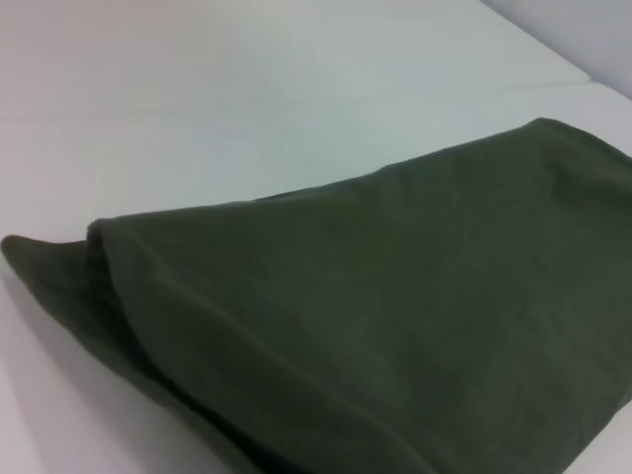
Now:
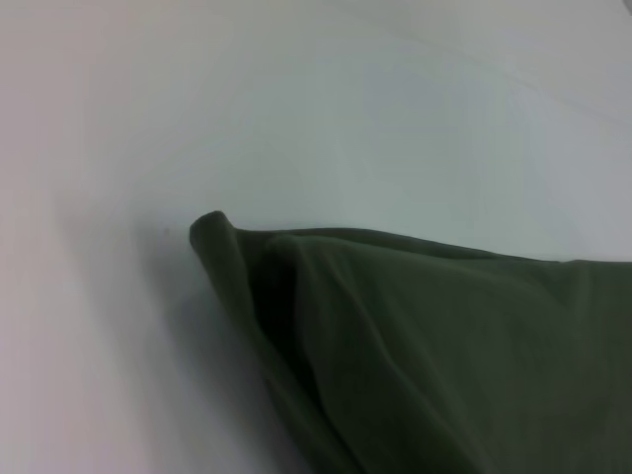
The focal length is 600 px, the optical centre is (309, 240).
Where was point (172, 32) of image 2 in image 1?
[79, 190]
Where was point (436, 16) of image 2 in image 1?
[290, 77]
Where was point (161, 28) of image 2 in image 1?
[69, 191]
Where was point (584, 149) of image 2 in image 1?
[455, 127]
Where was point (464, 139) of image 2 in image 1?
[347, 165]
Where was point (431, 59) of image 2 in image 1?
[297, 115]
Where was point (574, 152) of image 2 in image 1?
[447, 133]
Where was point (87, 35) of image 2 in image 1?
[16, 223]
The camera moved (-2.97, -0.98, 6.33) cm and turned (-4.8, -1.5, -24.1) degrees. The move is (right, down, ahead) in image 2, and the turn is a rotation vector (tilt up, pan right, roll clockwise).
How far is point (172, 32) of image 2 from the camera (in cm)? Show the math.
Match in image 1: (79, 190)
Lens distortion: small
Without the rotation = (79, 190) rotated by (4.8, 1.5, 24.1) degrees = (144, 54)
Disparity in x = 144 − 172 = -28 px
Pixels from centre = 144 − 309 = -165 px
Depth = (focal length × move right − pixels from centre × move ahead) ÷ disparity = (600 × (-2.97) − (-165) × 6.33) ÷ (-28) = (-1782 − (-1044.45)) ÷ (-28) = -737.55 ÷ (-28) = 26.3 cm
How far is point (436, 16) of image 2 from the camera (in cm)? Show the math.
Match in image 1: (290, 77)
Lens distortion: small
Without the rotation = (290, 77) rotated by (4.8, 1.5, 24.1) degrees = (386, 33)
Disparity in x = 386 − 436 = -50 px
Pixels from centre = 386 − 309 = 77 px
Depth = (focal length × move right − pixels from centre × move ahead) ÷ disparity = (600 × (-2.97) − 77 × 6.33) ÷ (-50) = (-1782 − 487.41) ÷ (-50) = -2269.41 ÷ (-50) = 45.4 cm
